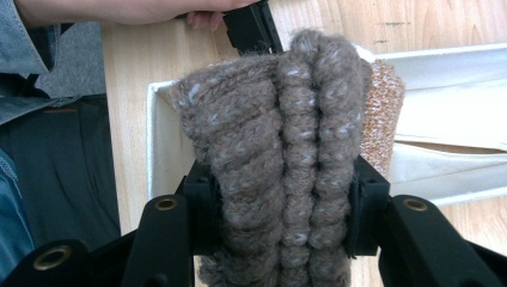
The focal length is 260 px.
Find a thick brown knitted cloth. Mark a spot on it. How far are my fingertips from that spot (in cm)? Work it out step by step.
Where the fingertips would meet: pixel (273, 163), depth ~ 11.2 cm
Thick brown knitted cloth: pixel (272, 108), depth ~ 8.1 cm
Forward = object depth - fingertip depth = 8.1 - 11.2 = -3.1 cm
Right of the fingertips ~ -0.3 cm
Down from the fingertips ~ -1.9 cm
Straight-line distance = sqrt(forward**2 + right**2 + down**2) = sqrt((-3.1)**2 + (-0.3)**2 + (-1.9)**2) = 3.6 cm
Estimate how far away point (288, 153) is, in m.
0.08
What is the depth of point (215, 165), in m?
0.08
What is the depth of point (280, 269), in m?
0.09
